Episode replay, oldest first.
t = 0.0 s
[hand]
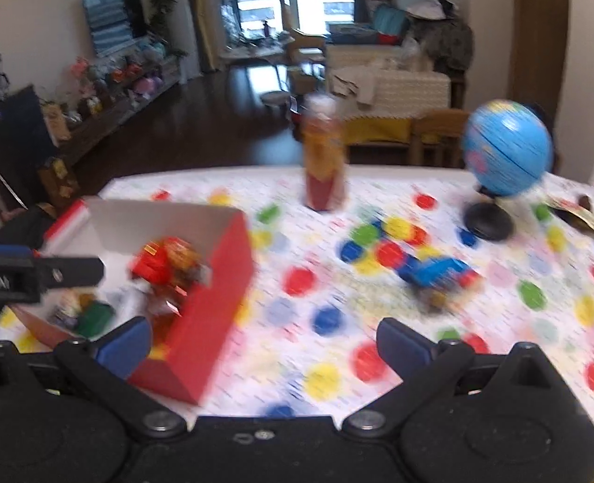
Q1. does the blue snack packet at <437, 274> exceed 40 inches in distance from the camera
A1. No

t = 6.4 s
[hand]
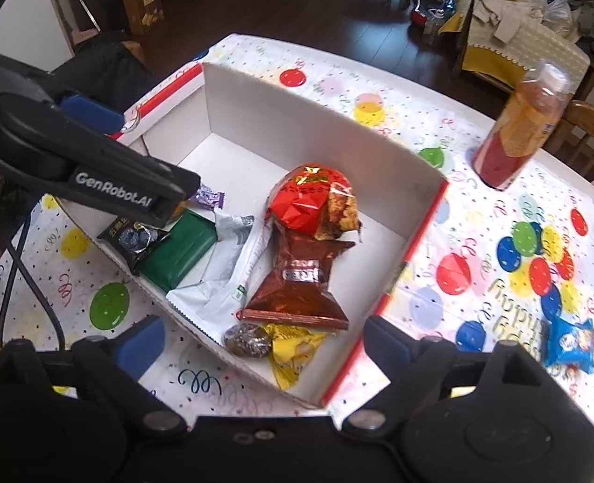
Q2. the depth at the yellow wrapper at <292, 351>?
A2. Roughly 10.5 inches

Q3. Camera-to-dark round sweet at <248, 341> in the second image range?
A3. Roughly 10.7 inches

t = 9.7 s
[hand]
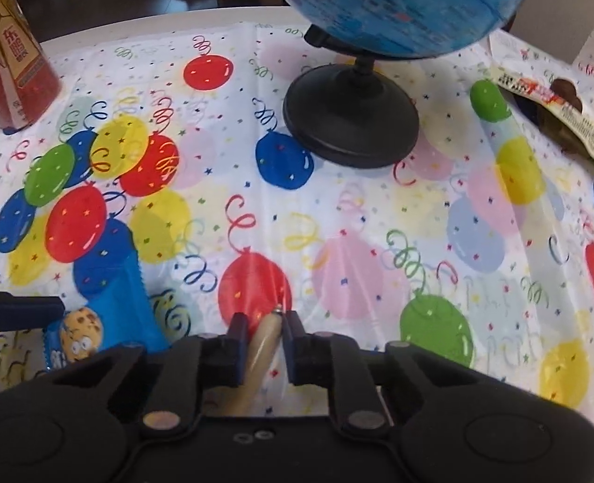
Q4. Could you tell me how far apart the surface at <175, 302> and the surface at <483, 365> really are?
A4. Roughly 6.7 inches

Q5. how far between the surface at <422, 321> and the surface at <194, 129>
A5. Roughly 7.3 inches

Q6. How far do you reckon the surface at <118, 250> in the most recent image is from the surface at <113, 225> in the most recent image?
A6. Roughly 0.7 inches

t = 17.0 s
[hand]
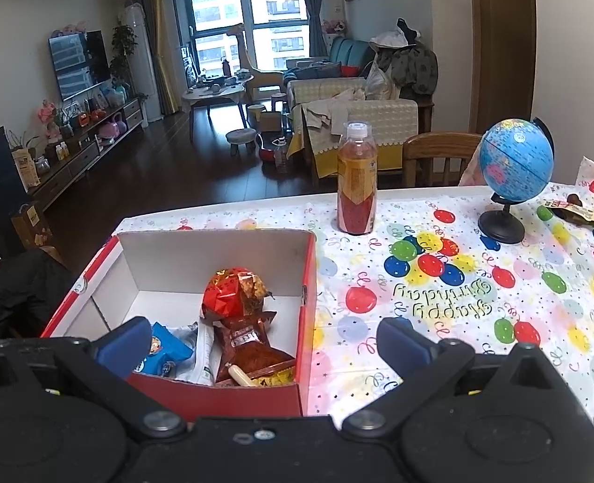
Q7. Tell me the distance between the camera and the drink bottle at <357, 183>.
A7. Roughly 21.2 inches

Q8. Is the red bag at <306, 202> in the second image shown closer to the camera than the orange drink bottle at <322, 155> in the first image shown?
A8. Yes

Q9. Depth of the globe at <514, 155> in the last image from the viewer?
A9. Roughly 17.8 inches

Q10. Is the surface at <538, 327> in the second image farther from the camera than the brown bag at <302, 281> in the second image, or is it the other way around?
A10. The surface at <538, 327> in the second image

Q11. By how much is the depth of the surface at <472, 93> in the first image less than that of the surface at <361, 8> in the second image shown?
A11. 10.9 inches

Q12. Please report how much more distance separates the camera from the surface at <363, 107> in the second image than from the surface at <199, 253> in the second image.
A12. Roughly 5.2 inches

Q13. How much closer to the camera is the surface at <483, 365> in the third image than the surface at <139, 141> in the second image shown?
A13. 5.9 inches

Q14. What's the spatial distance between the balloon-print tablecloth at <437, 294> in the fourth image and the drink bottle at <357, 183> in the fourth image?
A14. Roughly 8.3 inches

